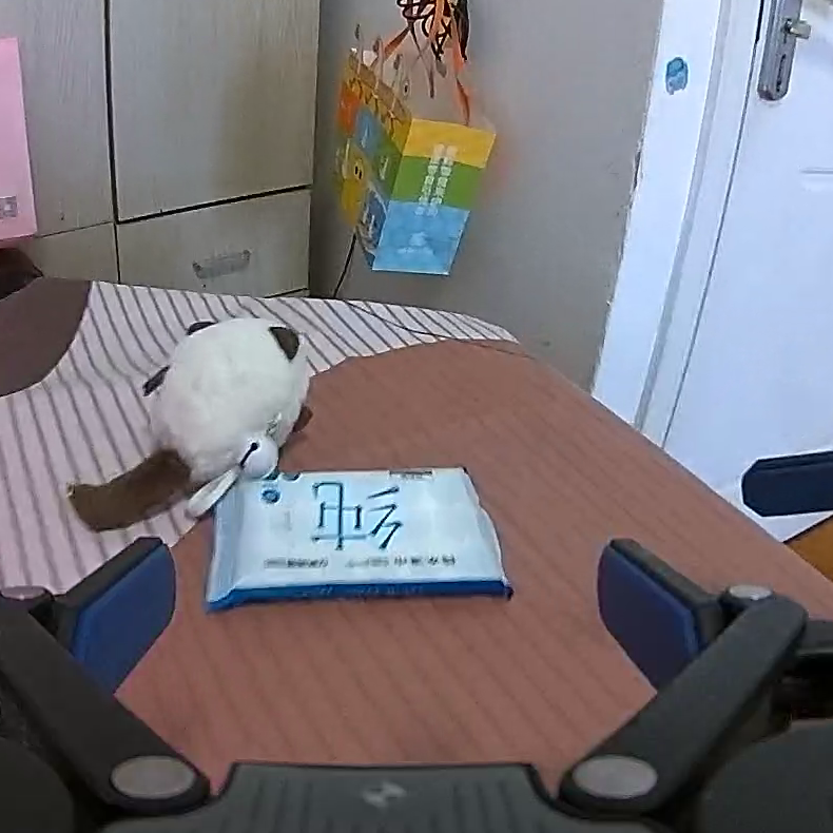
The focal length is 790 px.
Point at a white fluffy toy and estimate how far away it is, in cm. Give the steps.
Position in the image: (232, 388)
Endpoints: (144, 518), (283, 326)
Span in the image = √((283 - 144)² + (518 - 326)²) = 237 px
Physical span ≈ 11.6 cm
Distance from the camera = focal length × physical span / span in the image = 790 × 11.6 / 237 = 38.7 cm
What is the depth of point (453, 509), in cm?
36.2
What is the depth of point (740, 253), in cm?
85.3
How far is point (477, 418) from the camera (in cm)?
46.6
